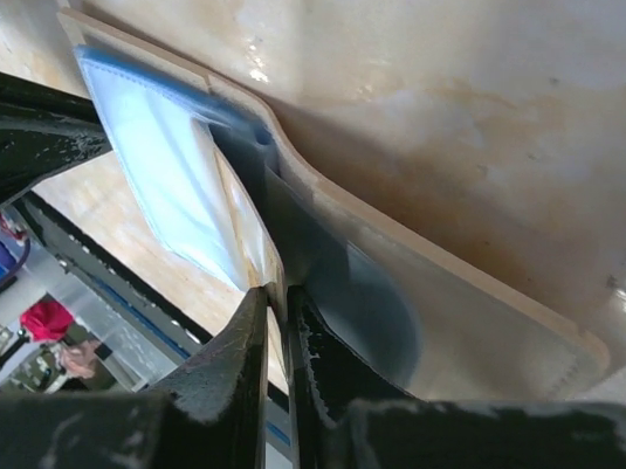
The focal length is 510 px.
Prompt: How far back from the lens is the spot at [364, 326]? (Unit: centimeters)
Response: The camera is 14.0 cm from the spot at [364, 326].

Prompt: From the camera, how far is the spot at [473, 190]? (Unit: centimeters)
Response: Roughly 9.3 cm from the viewpoint.

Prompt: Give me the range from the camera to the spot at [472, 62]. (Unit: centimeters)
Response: Maybe 7.6 cm.

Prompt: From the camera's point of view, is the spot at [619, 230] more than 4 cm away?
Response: Yes

